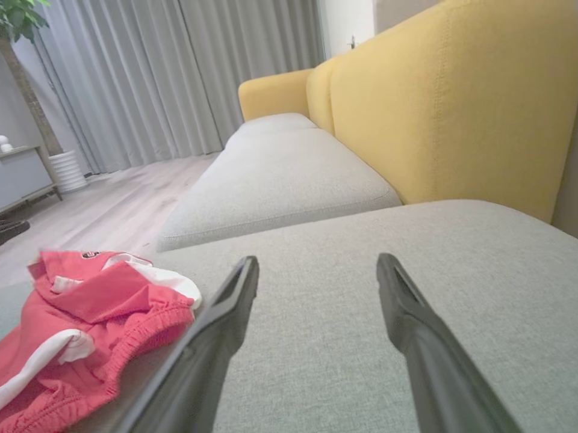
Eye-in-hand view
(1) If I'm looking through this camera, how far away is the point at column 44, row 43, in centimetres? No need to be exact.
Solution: approx. 330 centimetres
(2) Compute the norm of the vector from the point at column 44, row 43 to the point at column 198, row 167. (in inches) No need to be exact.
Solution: approx. 83 inches
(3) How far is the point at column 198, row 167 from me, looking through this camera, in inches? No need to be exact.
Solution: approx. 121 inches
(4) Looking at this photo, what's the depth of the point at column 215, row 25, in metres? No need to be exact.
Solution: approx. 3.36 metres
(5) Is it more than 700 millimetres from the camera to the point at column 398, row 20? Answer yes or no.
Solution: yes
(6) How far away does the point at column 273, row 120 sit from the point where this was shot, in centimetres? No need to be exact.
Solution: approx. 226 centimetres
